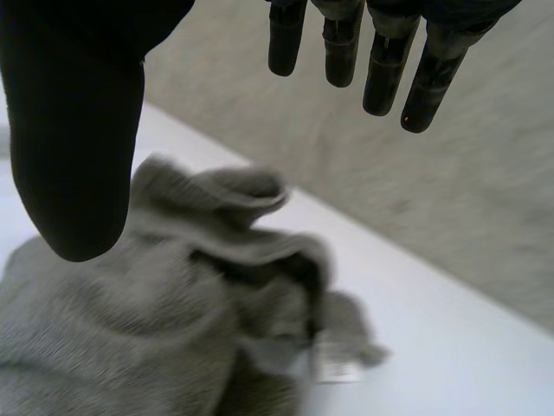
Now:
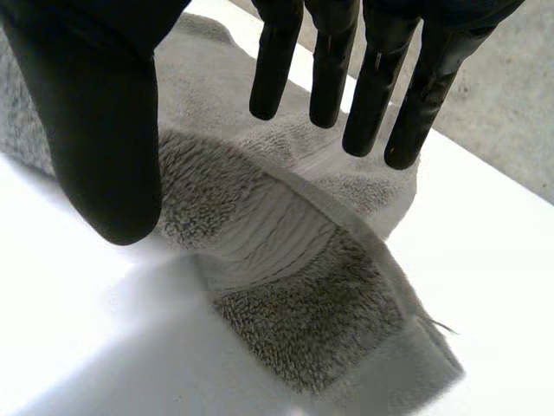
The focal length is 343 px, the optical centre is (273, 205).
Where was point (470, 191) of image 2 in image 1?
[420, 308]
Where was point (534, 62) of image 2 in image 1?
[455, 181]
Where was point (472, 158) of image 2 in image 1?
[419, 266]
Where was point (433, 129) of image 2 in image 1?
[381, 239]
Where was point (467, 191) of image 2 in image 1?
[417, 309]
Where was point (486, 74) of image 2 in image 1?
[419, 189]
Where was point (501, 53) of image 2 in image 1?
[428, 173]
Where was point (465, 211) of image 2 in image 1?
[418, 336]
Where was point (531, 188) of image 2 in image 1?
[476, 288]
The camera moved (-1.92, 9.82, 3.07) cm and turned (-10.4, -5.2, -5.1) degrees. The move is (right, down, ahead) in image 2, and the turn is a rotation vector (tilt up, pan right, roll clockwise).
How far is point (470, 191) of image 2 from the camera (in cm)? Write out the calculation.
In image 1: (420, 308)
Lens distortion: small
With the camera's turn undone = (420, 308) rotated by (10.4, 5.2, 5.1) degrees = (444, 260)
Parallax in y = 260 - 191 = 69 px
Pixels from centre = 260 - 205 = 55 px
Depth = (focal length × move down - pixels from centre × move ahead) / parallax = (343 × 9.82 - 55 × 3.07) / 69 = (3368.26 - 168.85) / 69 = 3199.41 / 69 = 46.4 cm
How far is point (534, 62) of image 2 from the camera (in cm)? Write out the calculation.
In image 1: (455, 181)
Lens distortion: small
With the camera's turn undone = (455, 181) rotated by (10.4, 5.2, 5.1) degrees = (507, 133)
Parallax in y = 133 - 62 = 71 px
Pixels from centre = 133 - 205 = -72 px
Depth = (focal length × move down - pixels from centre × move ahead) / parallax = (343 × 9.82 - (-72) × 3.07) / 71 = (3368.26 - (-221.04)) / 71 = 3589.3 / 71 = 50.6 cm
